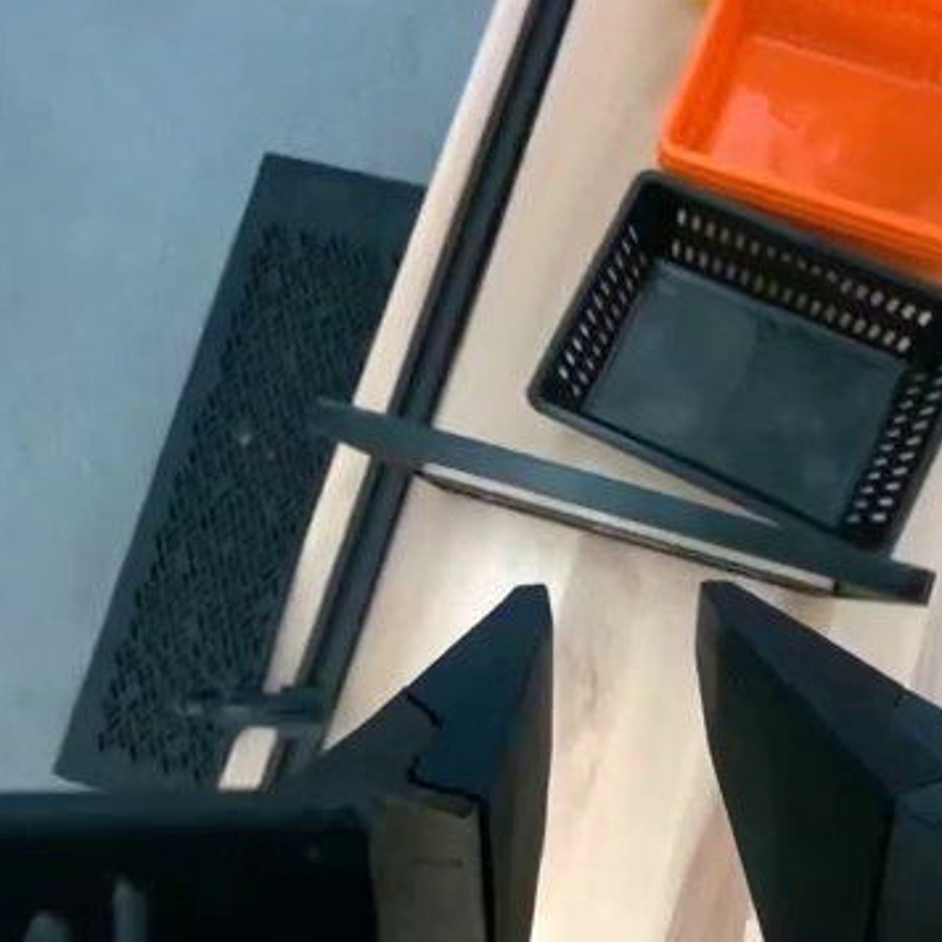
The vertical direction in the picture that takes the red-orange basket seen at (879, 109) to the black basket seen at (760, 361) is down.
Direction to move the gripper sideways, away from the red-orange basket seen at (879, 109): left.
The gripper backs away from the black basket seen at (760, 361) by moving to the left.
